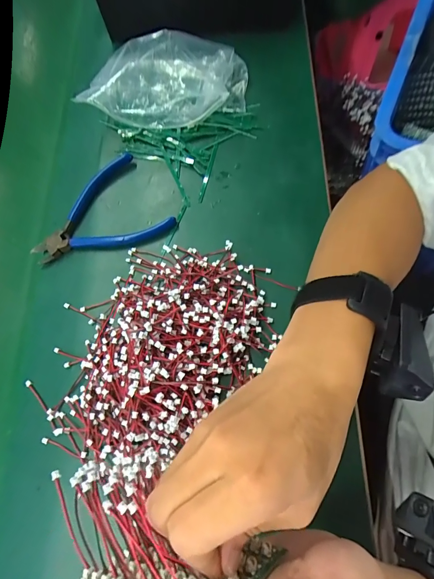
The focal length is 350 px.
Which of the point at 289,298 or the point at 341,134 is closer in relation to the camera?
the point at 289,298

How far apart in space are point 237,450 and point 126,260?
0.239 metres

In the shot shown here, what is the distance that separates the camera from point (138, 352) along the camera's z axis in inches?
11.09

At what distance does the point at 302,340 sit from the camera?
0.715 feet

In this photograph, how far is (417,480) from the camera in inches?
14.12

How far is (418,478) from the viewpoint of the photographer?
359 millimetres

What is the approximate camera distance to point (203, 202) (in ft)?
1.222

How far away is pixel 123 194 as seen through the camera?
382 millimetres

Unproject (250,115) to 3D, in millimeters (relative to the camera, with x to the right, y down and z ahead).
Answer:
(39, -198, 395)

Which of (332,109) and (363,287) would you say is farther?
(332,109)

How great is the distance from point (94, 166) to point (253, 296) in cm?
25.1

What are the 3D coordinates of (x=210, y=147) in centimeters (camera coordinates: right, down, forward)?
(-0.8, -16.0, 39.1)

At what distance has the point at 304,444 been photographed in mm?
167

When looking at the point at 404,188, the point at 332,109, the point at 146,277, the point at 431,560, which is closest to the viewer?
the point at 431,560

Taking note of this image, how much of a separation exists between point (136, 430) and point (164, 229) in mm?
191

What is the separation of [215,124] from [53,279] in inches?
9.65

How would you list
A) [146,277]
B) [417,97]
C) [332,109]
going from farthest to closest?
[332,109] > [417,97] > [146,277]

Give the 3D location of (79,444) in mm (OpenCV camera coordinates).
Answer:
(-117, 131, 294)

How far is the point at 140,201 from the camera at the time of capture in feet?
1.244

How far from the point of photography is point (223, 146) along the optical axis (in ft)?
1.291

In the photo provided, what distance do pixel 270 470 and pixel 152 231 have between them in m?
0.258

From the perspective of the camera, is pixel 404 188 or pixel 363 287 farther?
pixel 404 188

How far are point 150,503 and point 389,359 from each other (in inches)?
6.81
